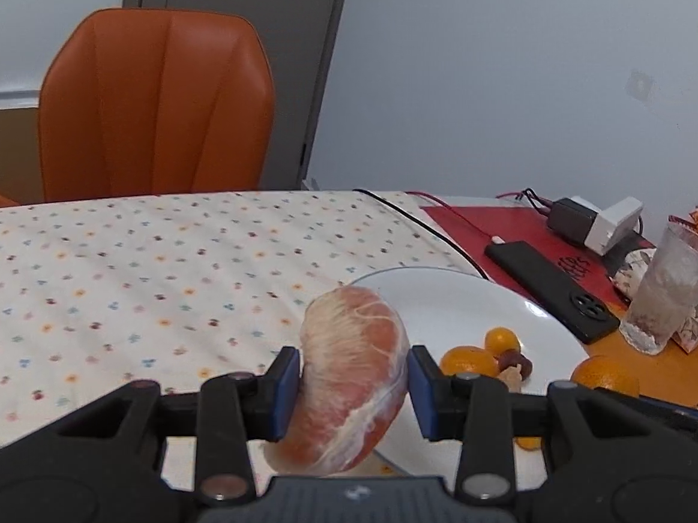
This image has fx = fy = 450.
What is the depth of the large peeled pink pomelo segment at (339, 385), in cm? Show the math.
Physical size ≈ 3.3 cm
Endpoints: (301, 374), (403, 404)
Apparent size = √((403 - 301)² + (404 - 374)²) = 106 px
Depth = focal length × physical size / apparent size = 450 × 3.3 / 106 = 14.0 cm
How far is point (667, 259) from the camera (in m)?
0.35
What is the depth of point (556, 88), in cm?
88.2
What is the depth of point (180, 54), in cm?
79.8
